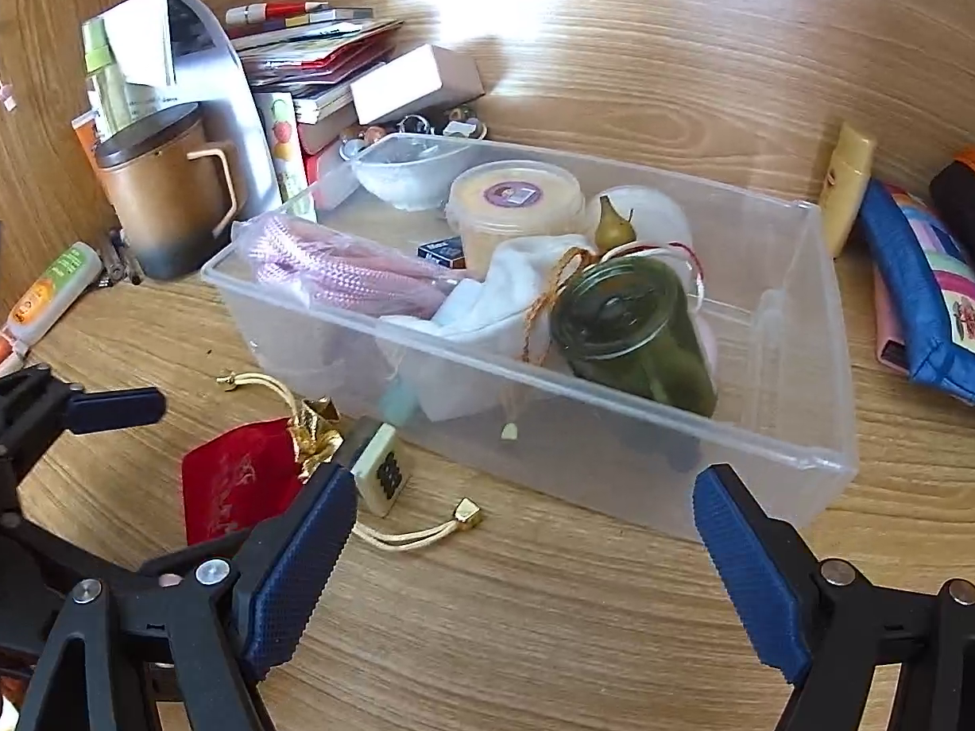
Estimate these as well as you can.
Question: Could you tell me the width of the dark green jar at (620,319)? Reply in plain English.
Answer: 0.044 m

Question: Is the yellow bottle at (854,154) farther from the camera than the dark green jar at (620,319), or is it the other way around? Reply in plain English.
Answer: That's the yellow bottle.

